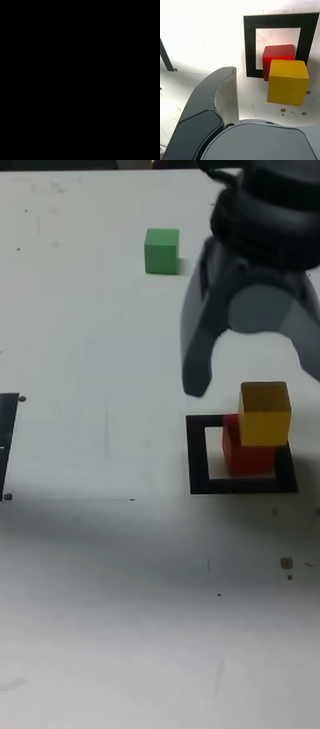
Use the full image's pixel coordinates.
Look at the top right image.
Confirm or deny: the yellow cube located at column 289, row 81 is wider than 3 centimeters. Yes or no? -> Yes.
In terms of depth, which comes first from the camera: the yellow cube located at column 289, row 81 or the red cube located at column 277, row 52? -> The yellow cube.
